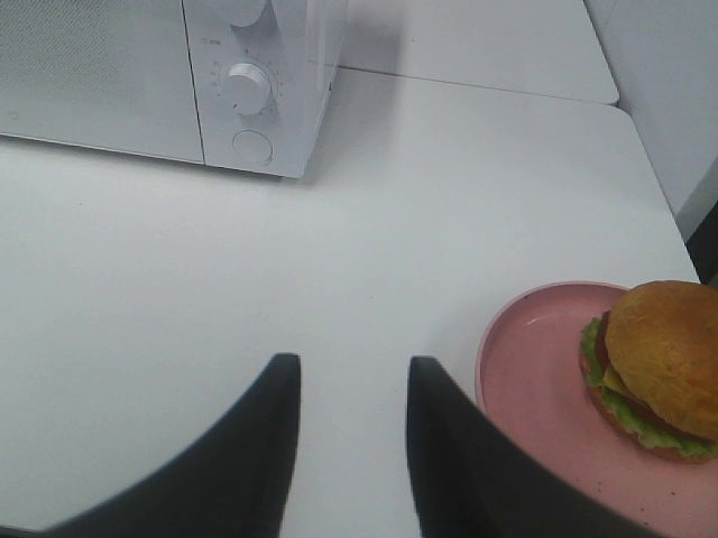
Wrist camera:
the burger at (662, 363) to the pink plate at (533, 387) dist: 3.6 inches.
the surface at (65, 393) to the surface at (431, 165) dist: 14.7 inches.
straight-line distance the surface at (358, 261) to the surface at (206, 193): 6.2 inches.
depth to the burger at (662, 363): 12.7 inches.
